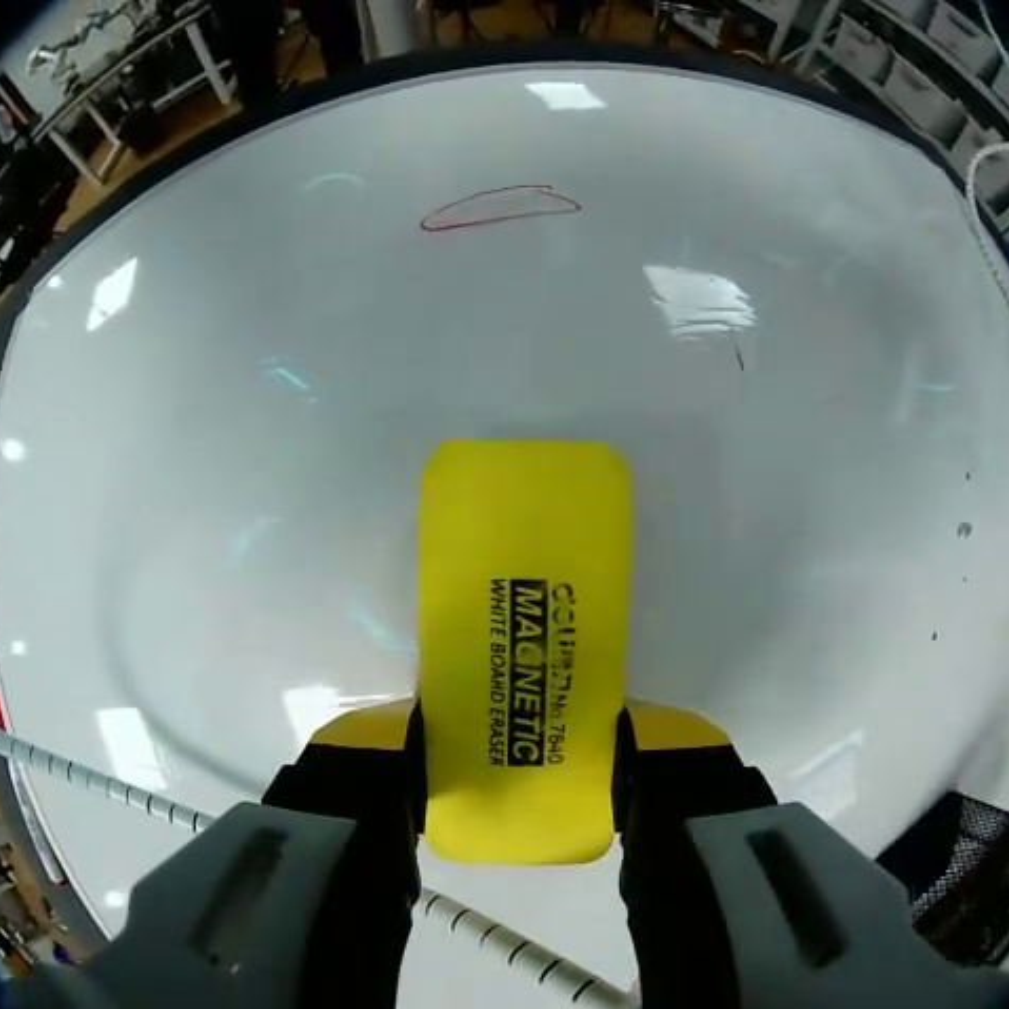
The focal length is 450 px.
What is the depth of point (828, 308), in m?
0.14
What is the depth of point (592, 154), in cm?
15.1
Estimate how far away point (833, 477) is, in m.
0.13
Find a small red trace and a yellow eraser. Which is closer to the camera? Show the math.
Small red trace: at (542, 194), depth ≈ 14.7 cm
Yellow eraser: at (523, 521), depth ≈ 9.2 cm
Comparison: 9.2 < 14.7
Answer: yellow eraser
